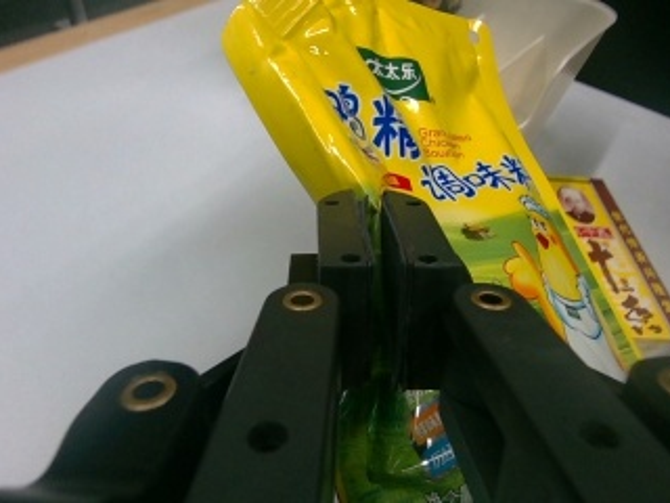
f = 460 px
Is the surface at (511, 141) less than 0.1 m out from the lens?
no
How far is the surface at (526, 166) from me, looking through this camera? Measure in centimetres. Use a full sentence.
Relative to the camera, the surface at (526, 166) sits at a depth of 18.3 cm.
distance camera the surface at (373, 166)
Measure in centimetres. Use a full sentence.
The z-distance from the camera to the surface at (373, 166) is 14.0 cm.
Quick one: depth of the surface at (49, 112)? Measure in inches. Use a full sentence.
Along the camera's viewing axis, the surface at (49, 112) is 12.7 in out.
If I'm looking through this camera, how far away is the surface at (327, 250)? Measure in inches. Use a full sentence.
From the viewpoint of this photo, the surface at (327, 250) is 3.6 in away.
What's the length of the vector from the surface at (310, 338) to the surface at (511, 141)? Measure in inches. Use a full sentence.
Going straight from the surface at (310, 338) to the surface at (511, 141) covers 6.1 in.
